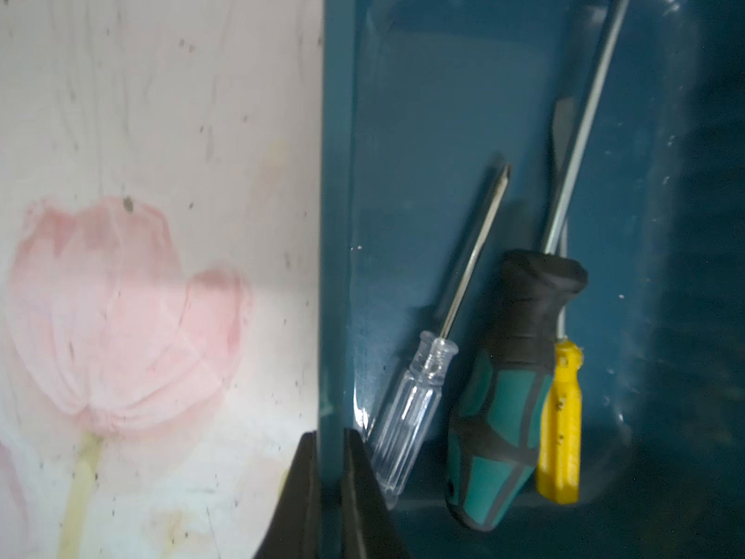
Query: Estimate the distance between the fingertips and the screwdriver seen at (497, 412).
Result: 6.9 centimeters away.
